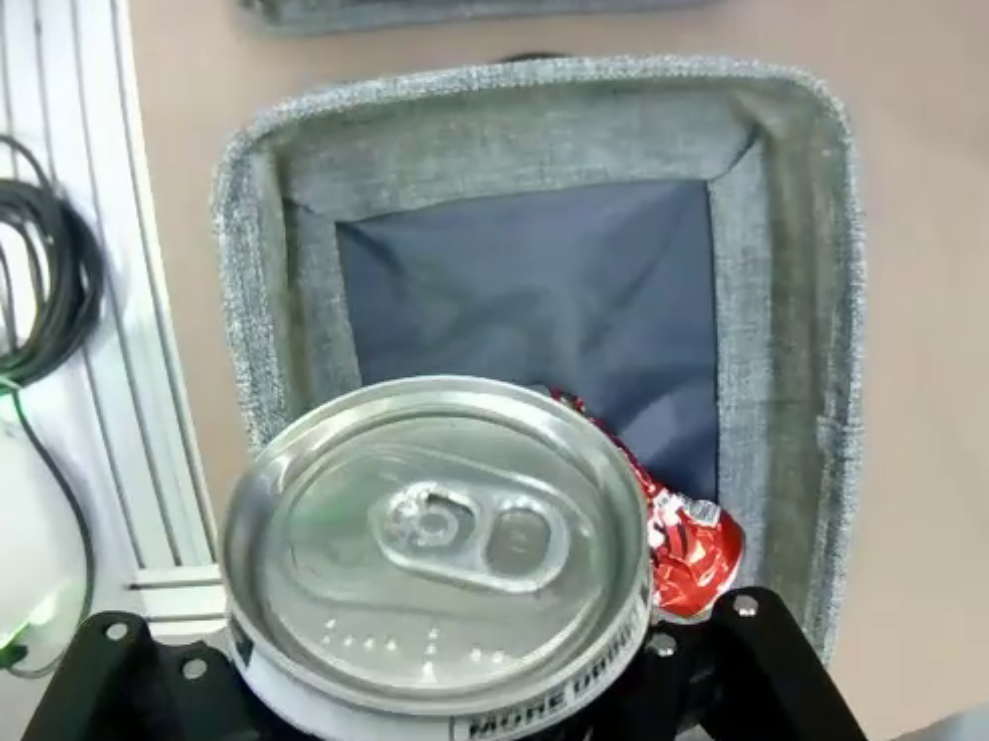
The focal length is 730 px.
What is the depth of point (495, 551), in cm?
10.2
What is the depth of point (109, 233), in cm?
44.8
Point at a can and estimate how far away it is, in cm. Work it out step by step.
Pixel: (437, 545)
Opposite edges: (226, 580), (648, 554)
Size in the image = sqrt((648 - 226)**2 + (580 - 554)**2) = 423 px
Actual size ~ 6.1 cm
Depth = focal length * actual size / size in the image = 730 * 6.1 / 423 = 10.5 cm
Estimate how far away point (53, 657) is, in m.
0.51
